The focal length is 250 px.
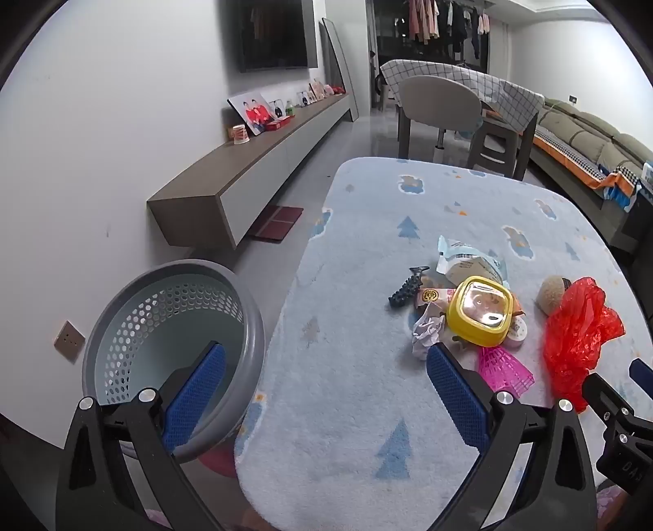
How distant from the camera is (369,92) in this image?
2768mm

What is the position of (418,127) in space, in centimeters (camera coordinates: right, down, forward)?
(113.2, -180.7, 257.5)

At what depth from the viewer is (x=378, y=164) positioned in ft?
1.744

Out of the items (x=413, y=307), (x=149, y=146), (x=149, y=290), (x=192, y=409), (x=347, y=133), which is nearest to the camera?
(x=192, y=409)

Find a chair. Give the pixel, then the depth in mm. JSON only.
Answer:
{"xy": [441, 106], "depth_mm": 771}

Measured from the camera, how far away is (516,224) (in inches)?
14.18

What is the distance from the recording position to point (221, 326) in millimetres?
368

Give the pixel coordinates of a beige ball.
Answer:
[550,292]

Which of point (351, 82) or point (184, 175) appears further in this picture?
point (351, 82)

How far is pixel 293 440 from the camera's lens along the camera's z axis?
17.2 cm

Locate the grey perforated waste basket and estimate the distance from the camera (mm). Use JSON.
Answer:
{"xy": [163, 326], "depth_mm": 339}

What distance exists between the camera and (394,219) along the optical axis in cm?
37.3

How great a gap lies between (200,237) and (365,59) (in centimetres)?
327.7

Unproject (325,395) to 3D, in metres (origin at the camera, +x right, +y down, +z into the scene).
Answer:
(-0.001, 0.106, 0.200)

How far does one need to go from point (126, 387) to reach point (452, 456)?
41.7cm

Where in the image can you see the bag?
[579, 339]

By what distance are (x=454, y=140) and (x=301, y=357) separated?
113.34 inches

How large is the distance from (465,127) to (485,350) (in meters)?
1.036

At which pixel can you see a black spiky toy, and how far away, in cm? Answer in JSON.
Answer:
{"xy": [405, 288], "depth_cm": 26.1}

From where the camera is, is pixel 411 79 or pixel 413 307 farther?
pixel 411 79

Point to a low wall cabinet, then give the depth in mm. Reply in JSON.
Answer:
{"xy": [253, 179], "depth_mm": 793}

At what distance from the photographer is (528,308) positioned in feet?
0.789

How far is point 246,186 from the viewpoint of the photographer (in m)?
0.748
